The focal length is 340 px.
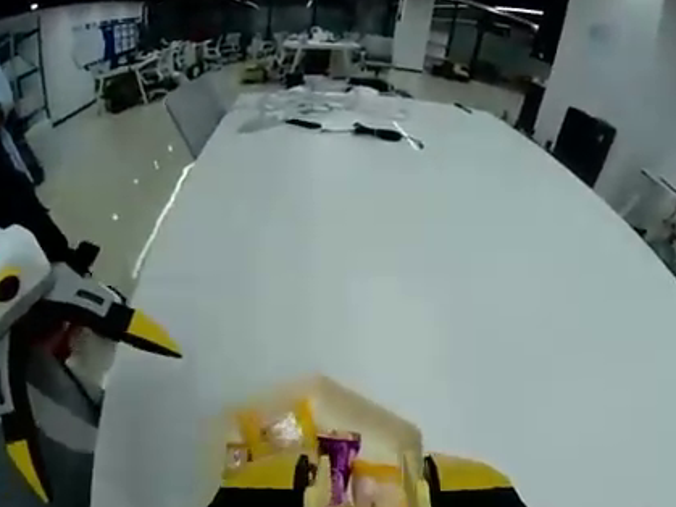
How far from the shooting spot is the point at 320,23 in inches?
200.91

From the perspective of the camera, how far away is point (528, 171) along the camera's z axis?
90.6cm

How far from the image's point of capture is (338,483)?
0.782 ft

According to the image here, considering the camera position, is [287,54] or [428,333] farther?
[287,54]

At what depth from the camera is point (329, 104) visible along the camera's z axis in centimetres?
115.8

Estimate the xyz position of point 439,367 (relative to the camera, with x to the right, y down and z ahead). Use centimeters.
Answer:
(11.8, 13.1, 36.8)

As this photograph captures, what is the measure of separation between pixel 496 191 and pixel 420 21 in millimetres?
5670

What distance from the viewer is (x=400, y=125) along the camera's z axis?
107.5 cm

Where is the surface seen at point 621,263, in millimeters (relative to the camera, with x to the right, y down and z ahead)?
(645, -5, 583)

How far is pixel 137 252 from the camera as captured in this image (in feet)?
6.284

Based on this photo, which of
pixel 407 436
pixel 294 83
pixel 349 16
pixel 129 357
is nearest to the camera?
pixel 407 436

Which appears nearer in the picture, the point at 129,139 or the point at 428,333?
the point at 428,333

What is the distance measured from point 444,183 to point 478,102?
443.0cm

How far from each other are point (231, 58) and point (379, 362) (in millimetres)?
6832

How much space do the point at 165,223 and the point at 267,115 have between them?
0.626 metres

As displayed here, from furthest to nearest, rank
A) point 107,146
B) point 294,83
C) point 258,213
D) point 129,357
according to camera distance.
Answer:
point 294,83 > point 107,146 > point 258,213 > point 129,357

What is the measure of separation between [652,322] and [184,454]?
0.793 metres

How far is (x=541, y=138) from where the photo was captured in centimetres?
254.8

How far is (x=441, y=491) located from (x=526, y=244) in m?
0.619

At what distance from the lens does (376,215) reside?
61.2cm

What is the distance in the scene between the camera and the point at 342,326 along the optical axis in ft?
1.346

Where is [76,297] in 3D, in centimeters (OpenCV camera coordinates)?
(-21.4, 2.5, 21.6)

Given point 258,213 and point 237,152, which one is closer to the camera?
point 258,213
